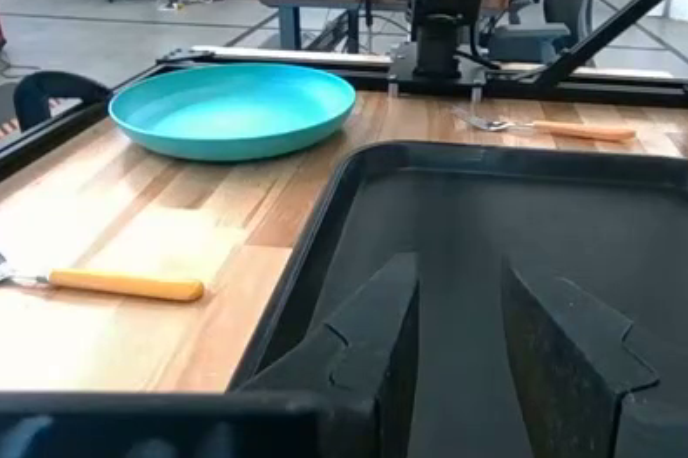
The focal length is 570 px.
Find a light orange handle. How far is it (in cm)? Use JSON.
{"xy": [100, 281], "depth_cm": 36.1}
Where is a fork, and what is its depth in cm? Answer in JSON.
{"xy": [613, 134], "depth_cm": 62.6}
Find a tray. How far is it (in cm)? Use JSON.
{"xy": [661, 258], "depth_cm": 41.6}
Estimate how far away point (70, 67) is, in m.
3.63
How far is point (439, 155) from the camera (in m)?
0.54
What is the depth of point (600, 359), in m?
0.07
